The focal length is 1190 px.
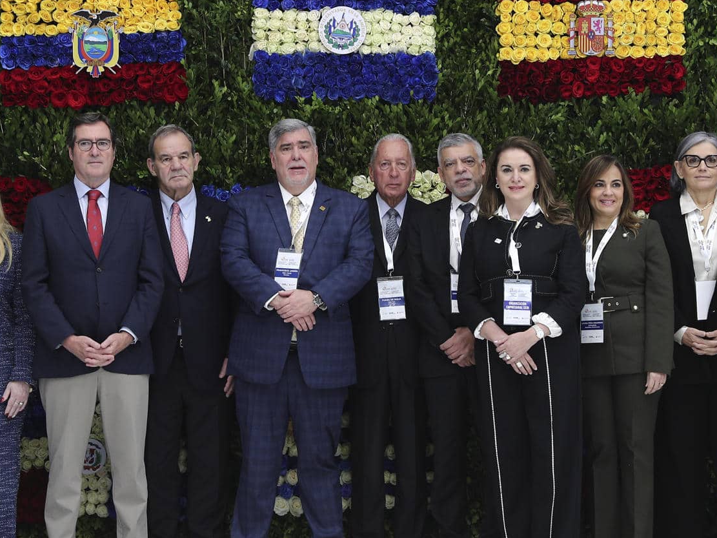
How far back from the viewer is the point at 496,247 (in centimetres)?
452

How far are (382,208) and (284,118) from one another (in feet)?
2.50

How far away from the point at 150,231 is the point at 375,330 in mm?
984

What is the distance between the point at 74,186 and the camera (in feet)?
15.5

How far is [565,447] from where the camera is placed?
4488mm

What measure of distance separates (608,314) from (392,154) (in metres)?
1.08

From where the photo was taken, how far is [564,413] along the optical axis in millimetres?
4478

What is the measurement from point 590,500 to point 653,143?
65.3 inches

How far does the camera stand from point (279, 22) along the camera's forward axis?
537 cm

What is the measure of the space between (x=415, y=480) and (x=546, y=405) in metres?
0.69

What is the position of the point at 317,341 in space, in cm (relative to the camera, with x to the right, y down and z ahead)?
(-16, 28, 464)

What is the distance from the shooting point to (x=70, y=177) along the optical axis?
5265 mm

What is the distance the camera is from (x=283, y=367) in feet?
15.3

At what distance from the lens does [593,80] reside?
214 inches

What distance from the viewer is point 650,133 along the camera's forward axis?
17.8ft

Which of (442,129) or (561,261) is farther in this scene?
(442,129)

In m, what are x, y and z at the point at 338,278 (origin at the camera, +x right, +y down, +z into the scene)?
(-0.08, 0.03, 4.61)

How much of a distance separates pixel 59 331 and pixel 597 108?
262 centimetres

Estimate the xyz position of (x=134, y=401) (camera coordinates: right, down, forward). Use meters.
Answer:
(-0.88, 0.52, 4.64)

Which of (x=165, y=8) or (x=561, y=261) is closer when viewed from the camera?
(x=561, y=261)
